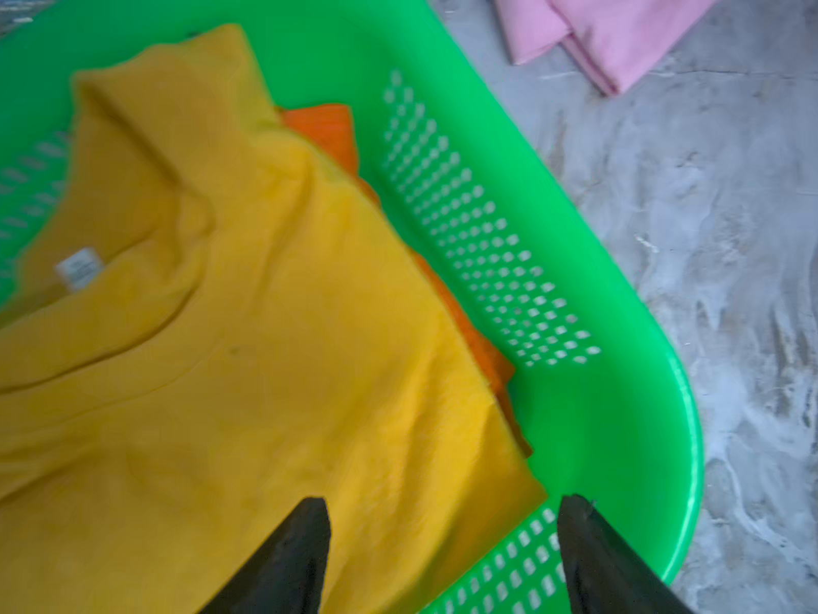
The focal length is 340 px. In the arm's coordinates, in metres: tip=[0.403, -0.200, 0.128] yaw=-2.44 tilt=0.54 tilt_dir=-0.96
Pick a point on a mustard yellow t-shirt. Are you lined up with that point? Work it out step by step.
Mustard yellow t-shirt: at (253, 372)
Spot straight below the gripper: (442, 447)
Offset right in the picture ≈ -0.079 m
Offset up in the picture ≈ 0.032 m
Picture right, in the arm's axes = (cos(yaw), sin(yaw)) = (cos(-2.44), sin(-2.44)) = (-0.764, -0.645)
Picture up, in the arm's axes = (-sin(yaw), cos(yaw)) = (0.645, -0.764)
Move = offset right × picture right + offset up × picture up = -0.079 × (-0.764, -0.645) + 0.032 × (0.645, -0.764) = (0.081, 0.027) m
Target = tip + move = (0.403, -0.200) + (0.081, 0.027) = (0.484, -0.173) m
Distance to move = √(0.081² + 0.027²) = 0.085 m
Lined up (within 0.02 m)? 0.085 ≥ 0.02, so no
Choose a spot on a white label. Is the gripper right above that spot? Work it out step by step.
White label: at (80, 267)
Spot straight below the gripper: (442, 447)
Offset right in the picture ≈ -0.137 m
Offset up in the picture ≈ 0.070 m
Picture right, in the arm's axes = (cos(yaw), sin(yaw)) = (cos(-2.44), sin(-2.44)) = (-0.764, -0.645)
Picture up, in the arm's axes = (-sin(yaw), cos(yaw)) = (0.645, -0.764)
Move = offset right × picture right + offset up × picture up = -0.137 × (-0.764, -0.645) + 0.070 × (0.645, -0.764) = (0.150, 0.035) m
Target = tip + move = (0.403, -0.200) + (0.150, 0.035) = (0.553, -0.165) m
Distance to move = √(0.150² + 0.035²) = 0.154 m
Lined up (within 0.02 m)? 0.154 ≥ 0.02, so no
